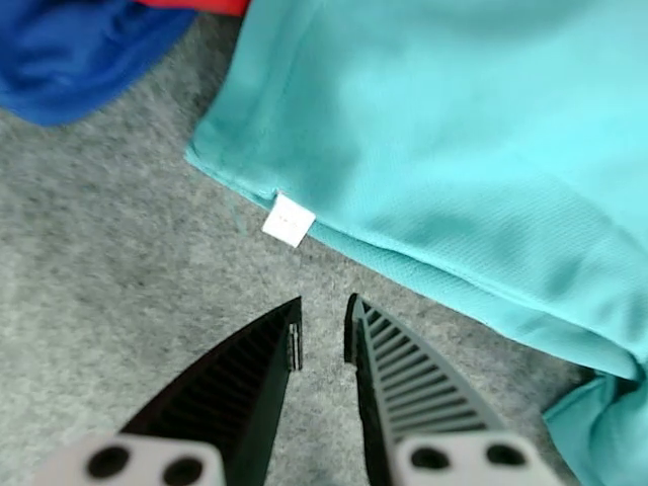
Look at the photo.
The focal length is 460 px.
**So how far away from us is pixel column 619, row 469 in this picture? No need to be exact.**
Roughly 7 inches

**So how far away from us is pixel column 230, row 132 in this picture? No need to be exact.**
Roughly 6 inches

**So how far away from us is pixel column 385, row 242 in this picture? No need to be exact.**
Roughly 6 inches

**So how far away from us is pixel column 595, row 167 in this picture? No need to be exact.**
Roughly 6 inches

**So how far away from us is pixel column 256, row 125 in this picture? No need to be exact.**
Roughly 6 inches

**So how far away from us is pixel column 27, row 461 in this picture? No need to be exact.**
Roughly 9 inches

